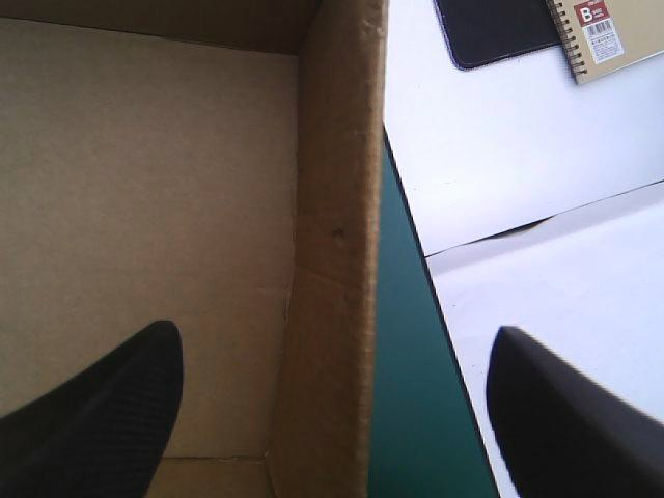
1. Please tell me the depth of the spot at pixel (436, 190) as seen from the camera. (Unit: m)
0.332 metres.
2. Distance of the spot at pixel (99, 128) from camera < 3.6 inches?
No.
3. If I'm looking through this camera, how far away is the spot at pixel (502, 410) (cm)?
11.2 centimetres.
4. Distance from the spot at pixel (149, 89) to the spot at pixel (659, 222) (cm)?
32.0 centimetres.
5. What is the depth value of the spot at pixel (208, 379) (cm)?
22.3 centimetres.
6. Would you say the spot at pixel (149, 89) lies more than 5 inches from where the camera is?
Yes.
